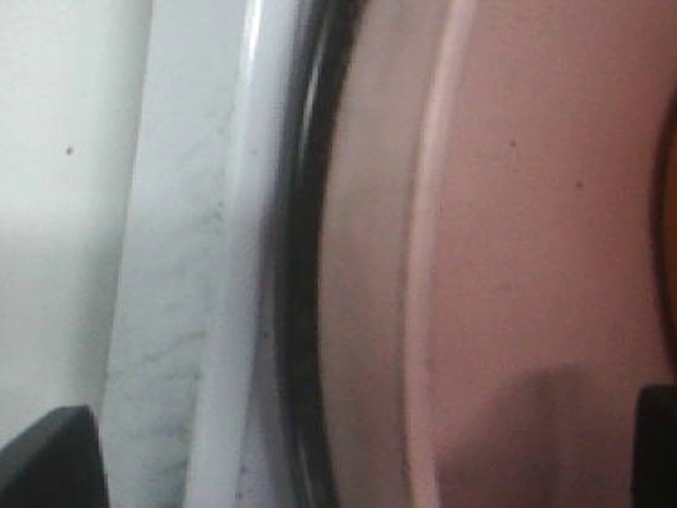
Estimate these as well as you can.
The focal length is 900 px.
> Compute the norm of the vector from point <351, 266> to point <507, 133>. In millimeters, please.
about 49 millimeters
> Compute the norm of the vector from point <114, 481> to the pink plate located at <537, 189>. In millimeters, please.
about 77 millimeters
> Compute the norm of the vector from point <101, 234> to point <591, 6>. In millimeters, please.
about 88 millimeters
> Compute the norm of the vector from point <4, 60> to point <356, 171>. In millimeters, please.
about 71 millimeters
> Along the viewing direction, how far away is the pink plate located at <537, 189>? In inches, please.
about 5.5 inches
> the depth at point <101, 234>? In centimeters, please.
about 15.1 centimeters
